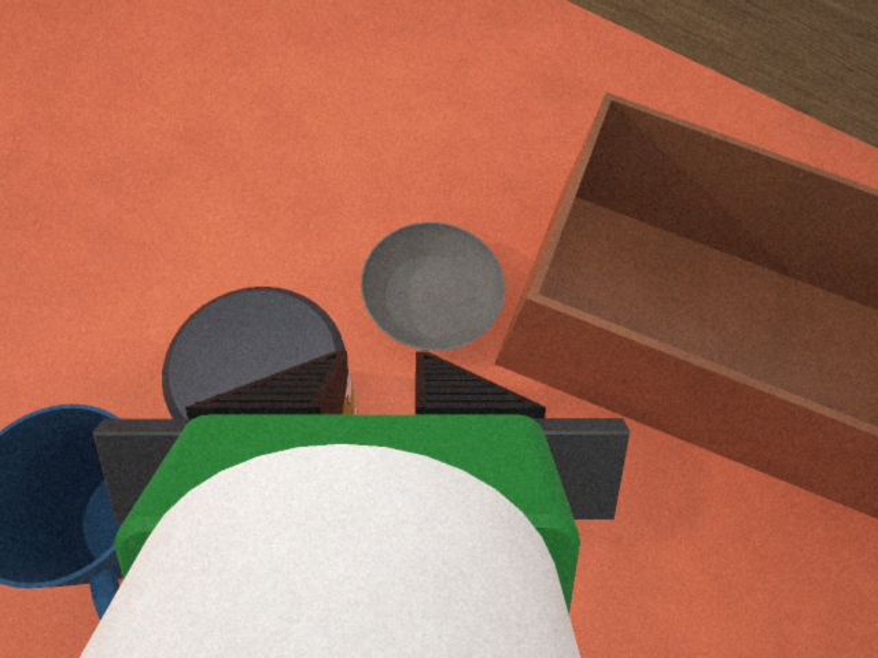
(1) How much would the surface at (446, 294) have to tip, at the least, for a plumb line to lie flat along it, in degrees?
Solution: roughly 90°
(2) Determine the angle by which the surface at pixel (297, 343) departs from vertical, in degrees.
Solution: roughly 90°
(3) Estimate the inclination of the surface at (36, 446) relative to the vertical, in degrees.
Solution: roughly 2°
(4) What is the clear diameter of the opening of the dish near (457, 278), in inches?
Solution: roughly 3.4 in
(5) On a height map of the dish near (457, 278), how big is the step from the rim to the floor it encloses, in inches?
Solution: roughly 0.7 in
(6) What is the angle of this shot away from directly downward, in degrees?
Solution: roughly 24°
